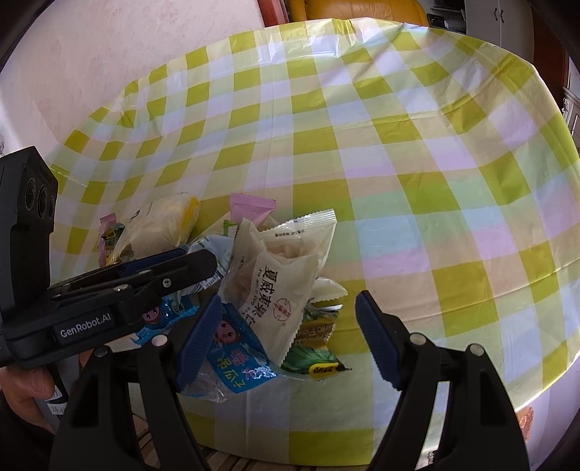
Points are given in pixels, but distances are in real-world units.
distance from point (307,407) to point (336,395)?
0.021 meters
Please report how much more distance separates the camera from point (341,338) than from point (185,276).
0.024 meters
Tell me if point (315,108) is nearer to the camera than 0.5 meters. Yes or no?
yes
please estimate depth for point (353,142)
0.249 meters
Estimate depth: point (307,407).
0.116 meters
What distance is point (476,177) from the camera at?
0.177 meters
How far from the camera would you say point (336,395) is?
0.117 meters
